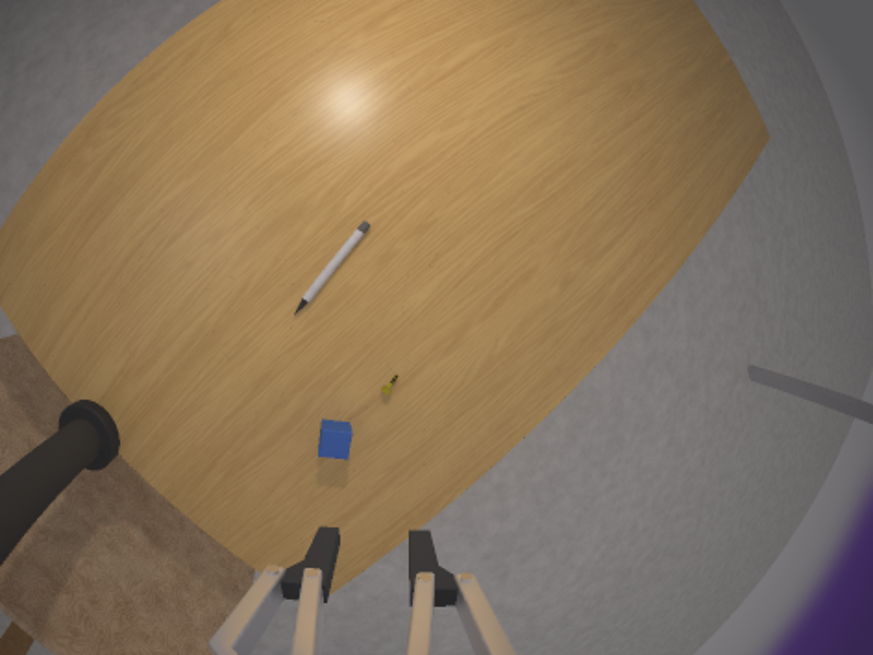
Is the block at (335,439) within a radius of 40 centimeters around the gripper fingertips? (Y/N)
Y

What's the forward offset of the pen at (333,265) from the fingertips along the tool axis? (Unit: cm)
26.9 centimeters

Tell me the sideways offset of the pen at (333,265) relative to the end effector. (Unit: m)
0.059 meters to the left

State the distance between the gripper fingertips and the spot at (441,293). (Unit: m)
0.322 meters

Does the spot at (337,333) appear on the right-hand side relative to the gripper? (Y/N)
N

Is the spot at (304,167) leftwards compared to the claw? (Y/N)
Y

